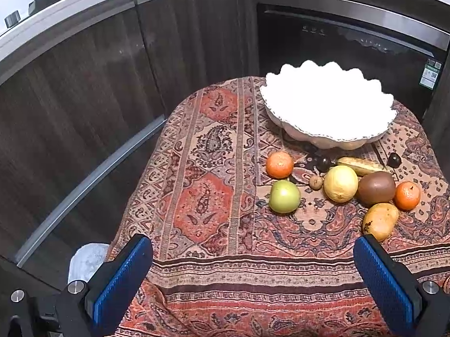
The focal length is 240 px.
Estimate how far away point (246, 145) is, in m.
0.47
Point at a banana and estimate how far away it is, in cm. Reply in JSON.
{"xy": [363, 167], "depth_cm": 38.9}
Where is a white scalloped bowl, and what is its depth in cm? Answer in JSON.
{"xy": [327, 107], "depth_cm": 52.7}
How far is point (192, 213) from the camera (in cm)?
36.9
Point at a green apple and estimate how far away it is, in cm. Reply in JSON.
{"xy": [285, 194], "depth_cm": 34.1}
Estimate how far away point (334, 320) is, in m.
0.25
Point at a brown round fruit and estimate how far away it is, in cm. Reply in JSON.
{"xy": [376, 187], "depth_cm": 33.5}
